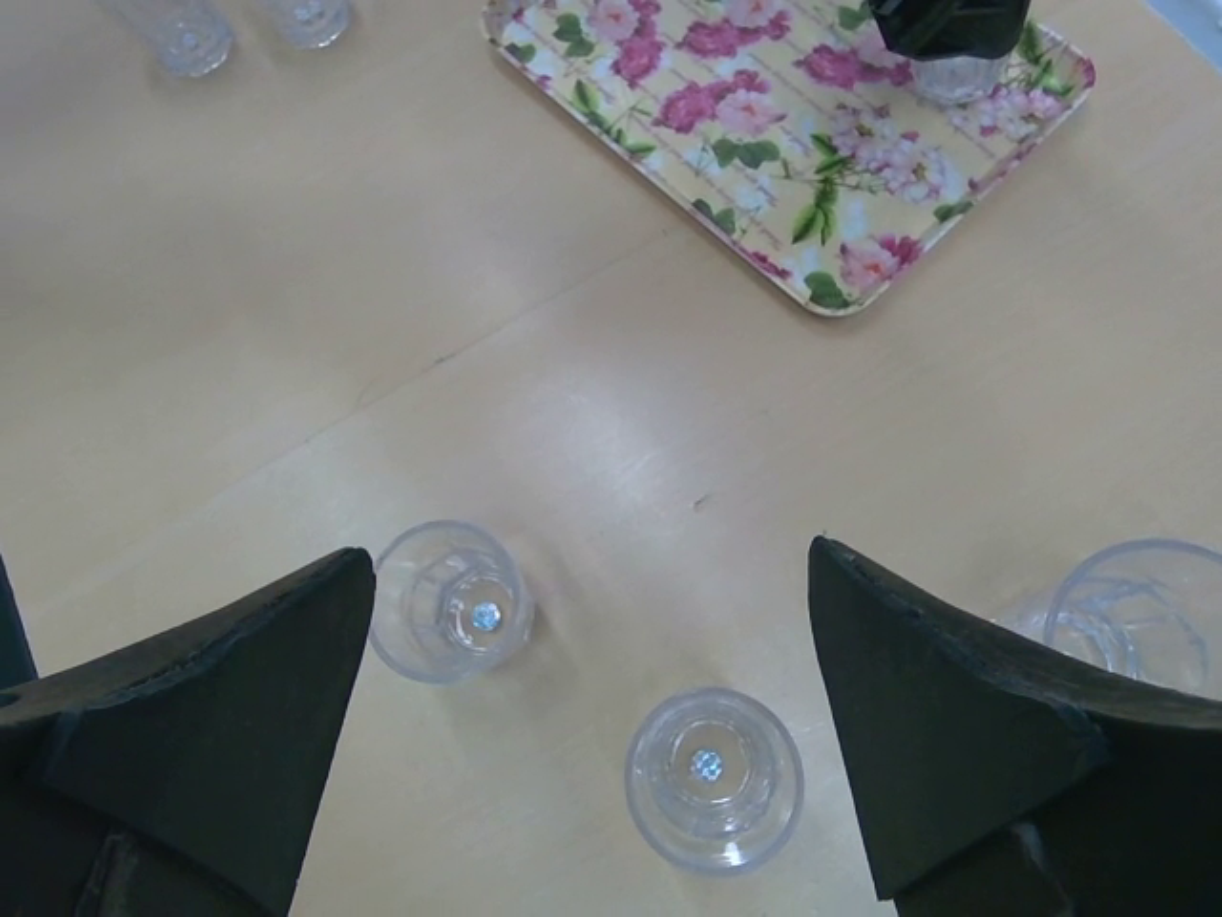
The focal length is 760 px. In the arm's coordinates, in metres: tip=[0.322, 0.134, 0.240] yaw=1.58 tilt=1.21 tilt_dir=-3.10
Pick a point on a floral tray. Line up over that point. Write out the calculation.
Floral tray: at (770, 113)
Where the gripper would land: (642, 657)
Error right in the picture ≈ 0.080 m
Error up in the picture ≈ 0.293 m
Picture right, in the arm's axes = (cos(yaw), sin(yaw)) = (cos(1.58), sin(1.58)) = (-0.009, 1.000)
Picture up, in the arm's axes = (-sin(yaw), cos(yaw)) = (-1.000, -0.009)
Move = error right × picture right + error up × picture up = 0.080 × (-0.009, 1.000) + 0.293 × (-1.000, -0.009) = (-0.294, 0.077) m
Goal = tip + move = (0.322, 0.134) + (-0.294, 0.077) = (0.028, 0.211) m
Distance to move = √((-0.294)² + 0.077²) = 0.304 m
Lined up already (within 0.02 m)? 0.304 ≥ 0.02, so no
